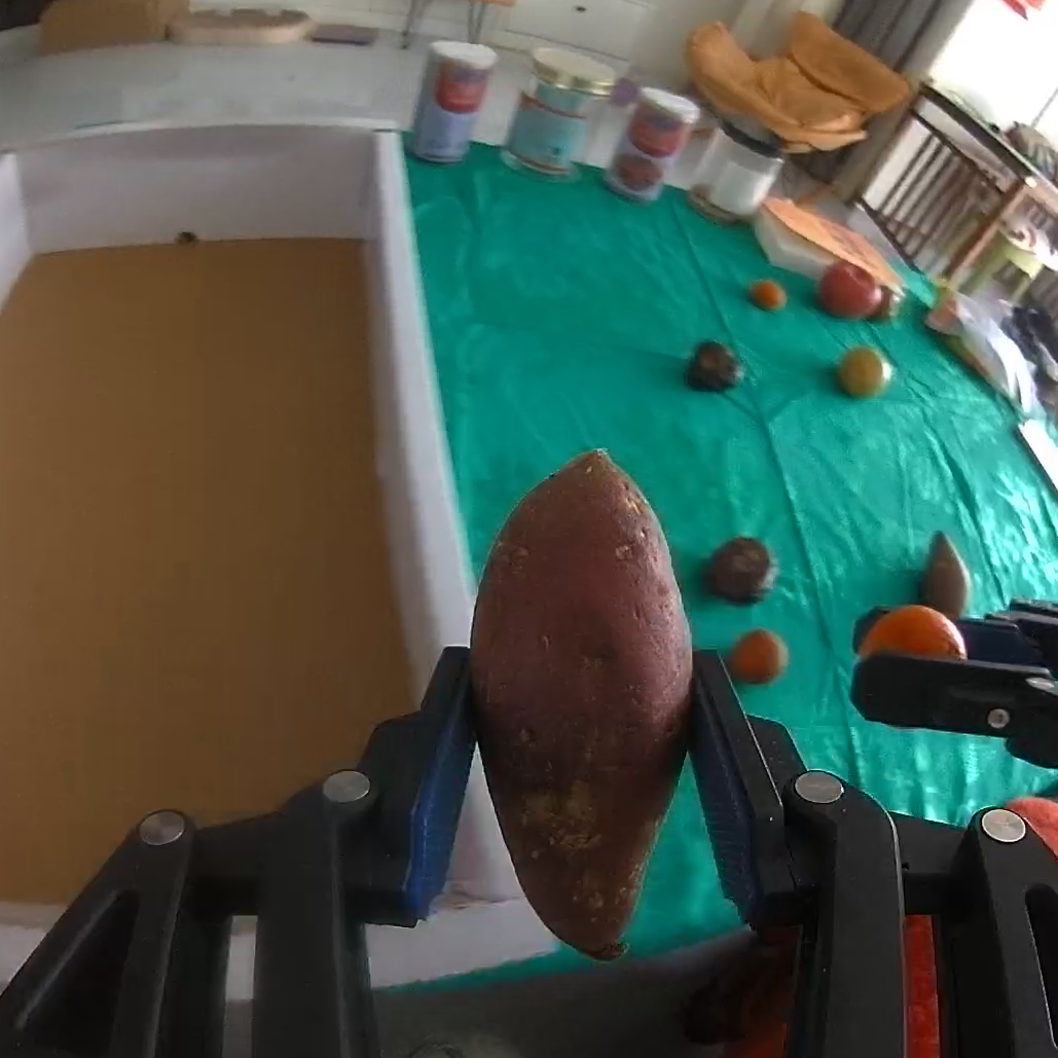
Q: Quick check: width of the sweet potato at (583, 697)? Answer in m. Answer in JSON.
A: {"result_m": 0.036}
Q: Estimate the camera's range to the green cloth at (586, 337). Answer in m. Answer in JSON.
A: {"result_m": 0.468}
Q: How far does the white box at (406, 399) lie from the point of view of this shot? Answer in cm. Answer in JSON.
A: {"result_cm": 25.3}
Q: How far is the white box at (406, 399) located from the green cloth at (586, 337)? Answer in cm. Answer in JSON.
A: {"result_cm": 24.3}
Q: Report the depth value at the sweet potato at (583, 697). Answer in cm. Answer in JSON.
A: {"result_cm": 9.5}
